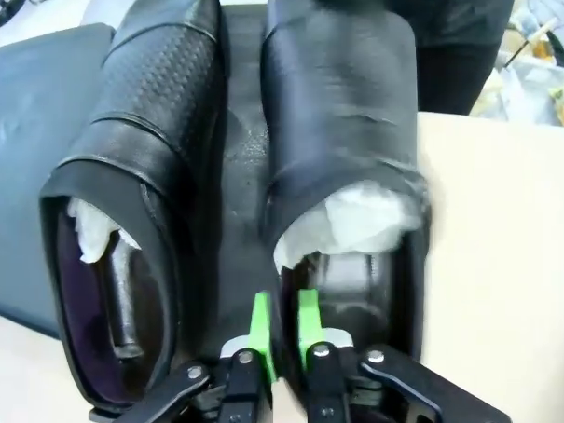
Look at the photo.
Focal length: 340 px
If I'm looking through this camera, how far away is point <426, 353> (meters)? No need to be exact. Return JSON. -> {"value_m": 0.27}
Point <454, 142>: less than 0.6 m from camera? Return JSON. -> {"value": true}
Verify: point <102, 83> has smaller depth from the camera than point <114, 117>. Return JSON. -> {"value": false}
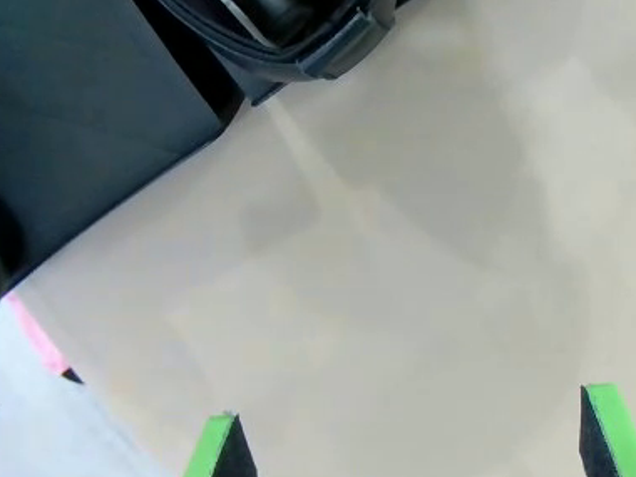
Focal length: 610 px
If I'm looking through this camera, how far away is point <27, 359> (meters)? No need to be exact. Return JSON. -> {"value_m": 1.60}
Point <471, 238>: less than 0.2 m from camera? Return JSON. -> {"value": false}
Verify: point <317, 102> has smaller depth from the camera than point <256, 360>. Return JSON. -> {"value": true}
